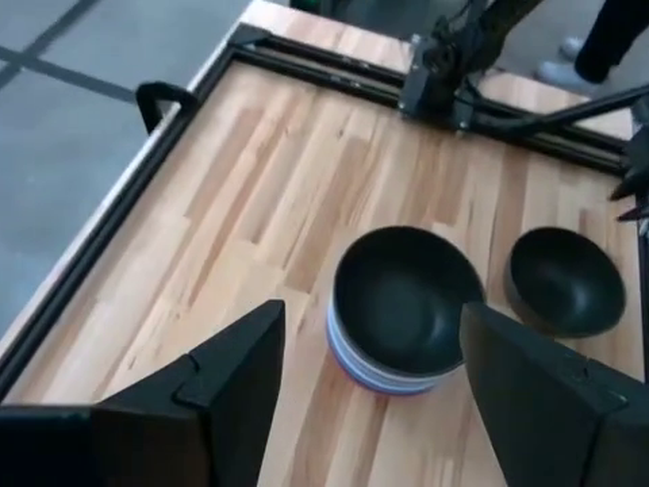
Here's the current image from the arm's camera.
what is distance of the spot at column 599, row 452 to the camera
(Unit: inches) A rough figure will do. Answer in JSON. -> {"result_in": 2}
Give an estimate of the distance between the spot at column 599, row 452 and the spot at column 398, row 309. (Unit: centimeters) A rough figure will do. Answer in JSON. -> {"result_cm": 38}
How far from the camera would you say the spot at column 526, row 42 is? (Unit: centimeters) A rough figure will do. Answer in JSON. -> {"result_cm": 233}
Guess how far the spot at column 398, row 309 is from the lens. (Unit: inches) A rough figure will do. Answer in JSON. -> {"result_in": 17}
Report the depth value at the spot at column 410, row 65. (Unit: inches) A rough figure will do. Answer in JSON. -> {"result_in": 31}
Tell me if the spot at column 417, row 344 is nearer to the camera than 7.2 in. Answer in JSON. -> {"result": false}
